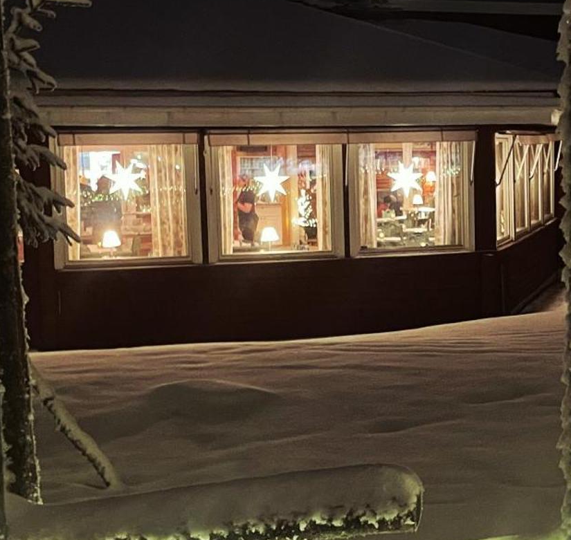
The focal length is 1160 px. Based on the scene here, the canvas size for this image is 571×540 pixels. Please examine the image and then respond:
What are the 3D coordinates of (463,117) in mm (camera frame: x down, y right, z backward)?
(-2124, 2472, -16029)

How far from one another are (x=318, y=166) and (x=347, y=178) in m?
0.43

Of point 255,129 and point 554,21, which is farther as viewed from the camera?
point 554,21

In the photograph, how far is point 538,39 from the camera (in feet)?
101

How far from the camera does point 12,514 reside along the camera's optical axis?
312 cm

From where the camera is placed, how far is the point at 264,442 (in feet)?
26.3

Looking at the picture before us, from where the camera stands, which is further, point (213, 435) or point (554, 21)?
point (554, 21)

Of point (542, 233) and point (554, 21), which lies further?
point (554, 21)

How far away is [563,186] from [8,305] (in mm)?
1766

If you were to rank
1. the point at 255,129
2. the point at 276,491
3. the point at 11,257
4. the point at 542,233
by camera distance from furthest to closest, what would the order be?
the point at 542,233 > the point at 255,129 > the point at 11,257 > the point at 276,491

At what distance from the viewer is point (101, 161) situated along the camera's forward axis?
15.1m

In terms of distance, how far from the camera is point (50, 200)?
7.30 metres

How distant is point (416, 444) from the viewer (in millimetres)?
7786

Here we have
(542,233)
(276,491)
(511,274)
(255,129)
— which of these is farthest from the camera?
(542,233)

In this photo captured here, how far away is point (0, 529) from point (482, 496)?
3.98 m

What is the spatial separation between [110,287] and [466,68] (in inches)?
232

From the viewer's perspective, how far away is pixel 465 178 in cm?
1657

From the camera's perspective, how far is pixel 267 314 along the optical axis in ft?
51.8

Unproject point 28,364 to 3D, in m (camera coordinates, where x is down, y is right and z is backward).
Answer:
(0.33, -0.91, -4.09)

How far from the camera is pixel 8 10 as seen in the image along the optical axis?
9.06 meters

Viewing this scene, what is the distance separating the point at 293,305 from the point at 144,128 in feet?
10.3

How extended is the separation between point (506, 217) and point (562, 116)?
15593mm

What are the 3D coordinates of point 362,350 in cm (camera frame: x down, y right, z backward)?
(87, 84, -1255)
